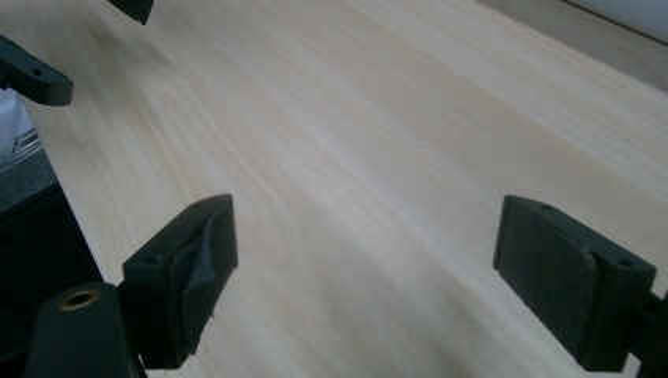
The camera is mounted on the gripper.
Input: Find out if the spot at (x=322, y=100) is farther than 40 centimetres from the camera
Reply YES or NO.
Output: NO
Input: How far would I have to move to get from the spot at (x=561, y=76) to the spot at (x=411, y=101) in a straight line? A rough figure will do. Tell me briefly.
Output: My estimate is 8 centimetres.
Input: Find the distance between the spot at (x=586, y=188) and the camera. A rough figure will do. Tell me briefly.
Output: It's roughly 14 centimetres from the lens.
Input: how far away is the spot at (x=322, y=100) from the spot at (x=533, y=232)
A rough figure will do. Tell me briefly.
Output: Around 12 centimetres, point to point.
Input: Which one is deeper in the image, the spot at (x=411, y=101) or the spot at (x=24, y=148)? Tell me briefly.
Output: The spot at (x=24, y=148) lies farther out.
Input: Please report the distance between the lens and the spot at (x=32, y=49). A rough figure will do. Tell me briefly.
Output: It's 23 centimetres away.
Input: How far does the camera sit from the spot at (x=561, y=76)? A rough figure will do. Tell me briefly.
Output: Estimated at 17 centimetres.
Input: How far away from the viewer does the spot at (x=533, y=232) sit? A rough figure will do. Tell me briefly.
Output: Approximately 8 centimetres.
